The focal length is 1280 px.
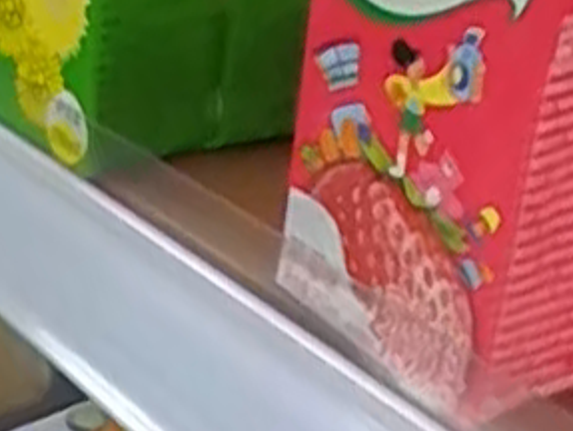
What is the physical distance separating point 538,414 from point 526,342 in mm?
17

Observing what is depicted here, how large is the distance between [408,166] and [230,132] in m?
0.116

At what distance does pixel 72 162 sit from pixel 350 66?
10.0cm

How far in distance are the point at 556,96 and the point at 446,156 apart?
0.026 m

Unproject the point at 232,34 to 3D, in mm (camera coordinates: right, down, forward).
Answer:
(-14, -48, 336)

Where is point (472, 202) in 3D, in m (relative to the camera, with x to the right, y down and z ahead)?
(0.033, -0.002, 0.230)

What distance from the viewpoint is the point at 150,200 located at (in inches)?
12.50

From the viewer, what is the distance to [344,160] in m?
0.259

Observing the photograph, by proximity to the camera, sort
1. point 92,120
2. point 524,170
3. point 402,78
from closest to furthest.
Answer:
point 524,170 → point 402,78 → point 92,120

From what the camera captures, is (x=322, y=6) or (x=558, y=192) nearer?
(x=558, y=192)

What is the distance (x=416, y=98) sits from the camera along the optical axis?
240mm

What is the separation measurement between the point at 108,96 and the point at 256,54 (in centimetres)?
4.9

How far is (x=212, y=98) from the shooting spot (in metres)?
0.342

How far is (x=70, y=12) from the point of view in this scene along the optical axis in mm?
312

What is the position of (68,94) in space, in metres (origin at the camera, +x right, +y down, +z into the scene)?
(-0.055, -0.031, 0.322)

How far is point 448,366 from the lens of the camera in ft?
0.797

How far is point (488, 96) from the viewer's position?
224 mm

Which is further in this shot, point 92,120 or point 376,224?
point 92,120

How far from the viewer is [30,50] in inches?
13.02

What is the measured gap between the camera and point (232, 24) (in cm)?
33.5

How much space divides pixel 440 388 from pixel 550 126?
56 mm

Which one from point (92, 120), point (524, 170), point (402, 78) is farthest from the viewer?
point (92, 120)
